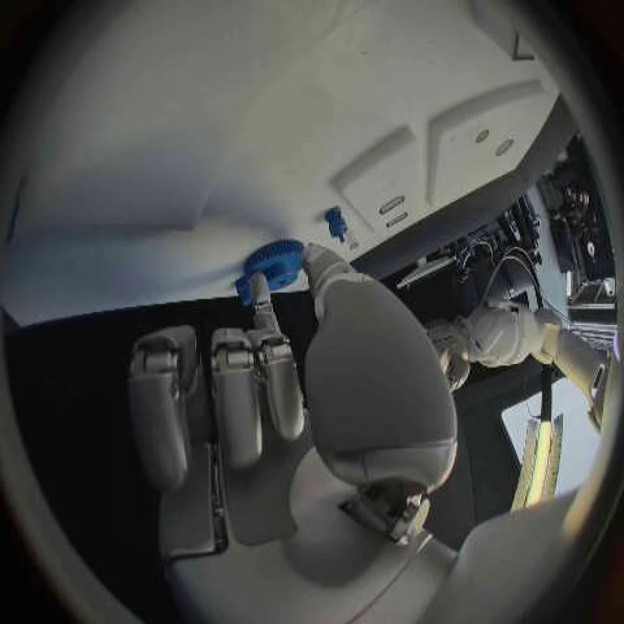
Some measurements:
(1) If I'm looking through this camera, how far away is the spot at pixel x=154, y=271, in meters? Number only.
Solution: 0.094
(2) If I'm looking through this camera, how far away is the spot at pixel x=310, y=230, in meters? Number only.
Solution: 0.140
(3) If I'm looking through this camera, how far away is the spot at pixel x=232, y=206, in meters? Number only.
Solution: 0.080
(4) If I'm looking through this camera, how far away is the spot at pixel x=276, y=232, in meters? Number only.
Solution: 0.123
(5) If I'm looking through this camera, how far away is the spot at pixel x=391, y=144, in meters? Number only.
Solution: 0.072
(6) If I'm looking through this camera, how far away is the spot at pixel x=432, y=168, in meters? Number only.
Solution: 0.094
